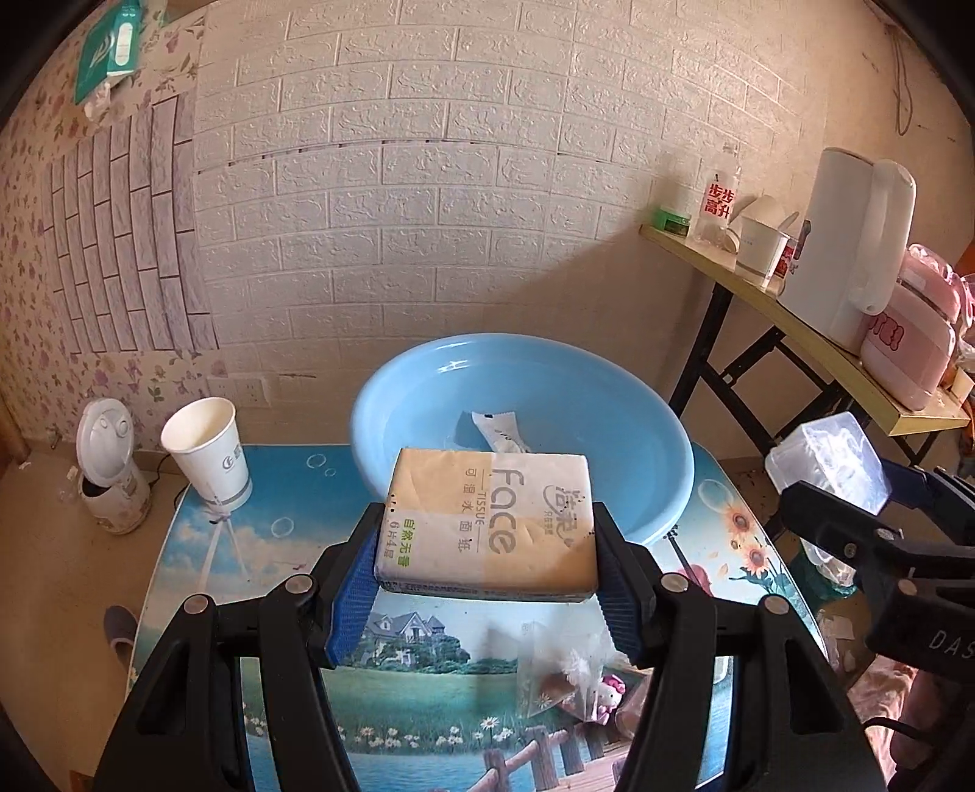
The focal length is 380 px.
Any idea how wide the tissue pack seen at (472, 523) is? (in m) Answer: It measures about 0.059 meters.
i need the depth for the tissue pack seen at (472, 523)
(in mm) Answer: 101 millimeters from the camera.
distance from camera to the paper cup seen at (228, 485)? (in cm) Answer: Somewhere near 25.9 centimeters.
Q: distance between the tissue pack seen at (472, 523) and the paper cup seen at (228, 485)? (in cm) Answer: Looks like 26.8 centimeters.
